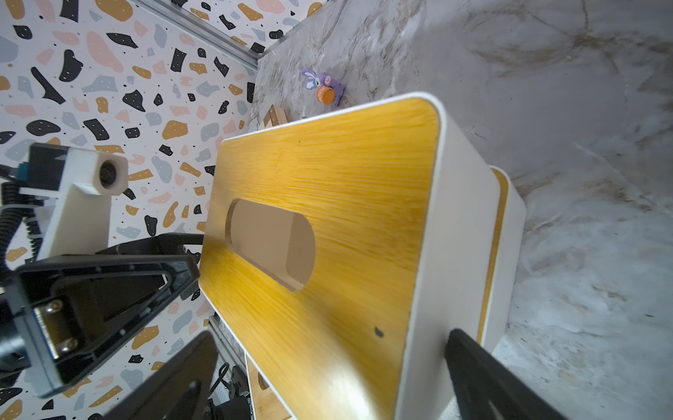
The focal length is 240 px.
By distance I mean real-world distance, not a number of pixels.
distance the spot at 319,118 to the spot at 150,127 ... 64.9 centimeters
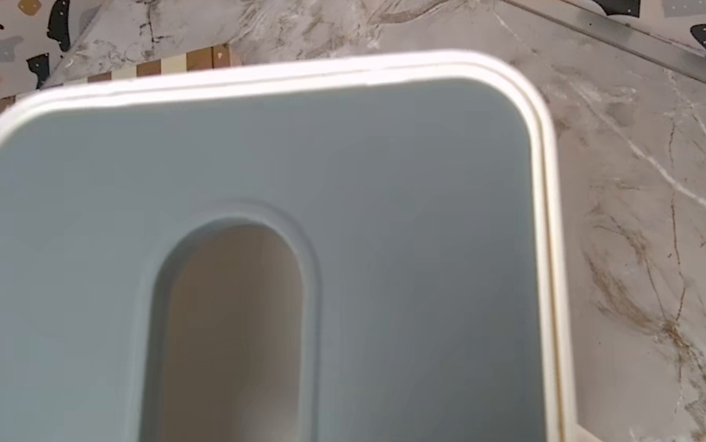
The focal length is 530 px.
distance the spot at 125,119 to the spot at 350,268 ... 5.8 centimeters
